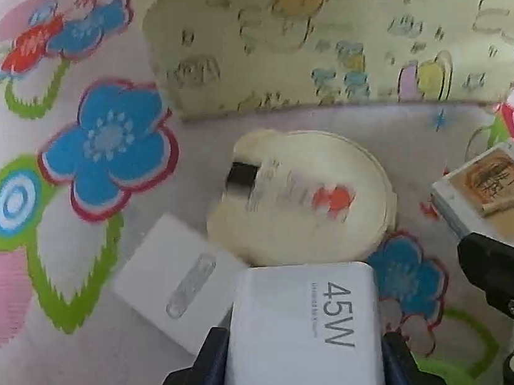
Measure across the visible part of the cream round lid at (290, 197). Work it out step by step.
Physical span ≈ 7.8 cm
Edge pixels: (221, 196), (396, 199)
Span in pixels = sqrt((396 - 221)^2 + (199 - 196)^2) = 175 px
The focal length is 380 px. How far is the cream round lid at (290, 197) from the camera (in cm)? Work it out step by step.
Distance from the camera = focal length * physical span / span in pixels = 380 * 7.8 / 175 = 16.9 cm
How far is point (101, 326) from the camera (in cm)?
15.3
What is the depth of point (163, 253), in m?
0.142
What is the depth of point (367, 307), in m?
0.112
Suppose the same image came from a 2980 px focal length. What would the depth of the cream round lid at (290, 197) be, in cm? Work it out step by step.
Distance from the camera = focal length * physical span / span in pixels = 2980 * 7.8 / 175 = 132.8 cm
